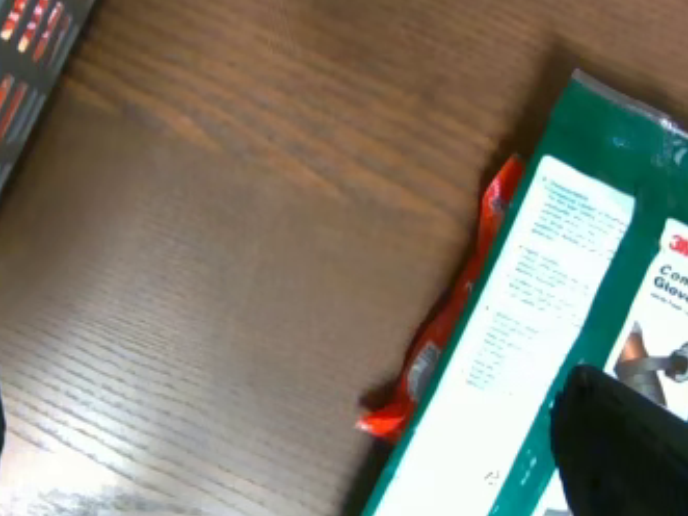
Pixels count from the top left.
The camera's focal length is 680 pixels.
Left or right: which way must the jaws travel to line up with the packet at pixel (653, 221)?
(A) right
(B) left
(A)
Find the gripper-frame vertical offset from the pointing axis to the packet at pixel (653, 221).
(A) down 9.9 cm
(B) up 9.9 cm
(A)
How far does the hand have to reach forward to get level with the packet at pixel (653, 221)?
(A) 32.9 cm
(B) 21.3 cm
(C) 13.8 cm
(B)
